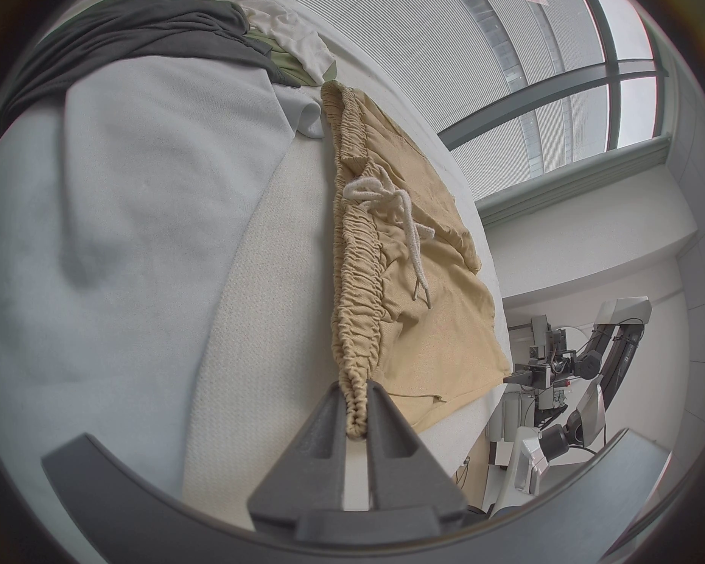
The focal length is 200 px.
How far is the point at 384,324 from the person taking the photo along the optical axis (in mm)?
112

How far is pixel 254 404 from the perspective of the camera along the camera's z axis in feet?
0.256

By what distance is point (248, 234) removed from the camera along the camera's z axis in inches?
3.96

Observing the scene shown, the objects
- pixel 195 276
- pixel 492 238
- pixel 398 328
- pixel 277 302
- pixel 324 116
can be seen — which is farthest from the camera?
pixel 492 238

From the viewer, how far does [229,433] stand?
66 millimetres

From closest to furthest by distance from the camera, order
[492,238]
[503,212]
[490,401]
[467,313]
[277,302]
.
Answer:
1. [277,302]
2. [467,313]
3. [490,401]
4. [503,212]
5. [492,238]

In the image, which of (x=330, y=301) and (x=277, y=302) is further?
(x=330, y=301)

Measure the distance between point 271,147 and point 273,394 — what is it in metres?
0.151

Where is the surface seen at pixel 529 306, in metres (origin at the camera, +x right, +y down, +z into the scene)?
(2.046, 0.288, 1.771)

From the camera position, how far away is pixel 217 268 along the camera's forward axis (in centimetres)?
7.8

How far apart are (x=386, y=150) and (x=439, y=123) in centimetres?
140.1

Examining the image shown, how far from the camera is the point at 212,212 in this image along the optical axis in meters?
0.077

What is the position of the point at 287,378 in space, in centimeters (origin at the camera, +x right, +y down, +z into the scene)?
(-3.4, 5.1, 9.4)

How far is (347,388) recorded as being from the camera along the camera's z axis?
0.075 meters

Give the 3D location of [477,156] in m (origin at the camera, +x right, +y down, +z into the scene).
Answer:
(0.937, -0.940, 1.159)

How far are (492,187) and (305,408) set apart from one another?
2030 mm

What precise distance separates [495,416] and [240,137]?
278.5 centimetres

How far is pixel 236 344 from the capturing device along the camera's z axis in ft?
0.269

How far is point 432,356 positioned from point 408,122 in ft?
1.931

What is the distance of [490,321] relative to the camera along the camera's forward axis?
0.355m

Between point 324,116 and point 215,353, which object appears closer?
point 215,353

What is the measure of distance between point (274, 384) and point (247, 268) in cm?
6.1

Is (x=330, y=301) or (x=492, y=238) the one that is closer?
(x=330, y=301)
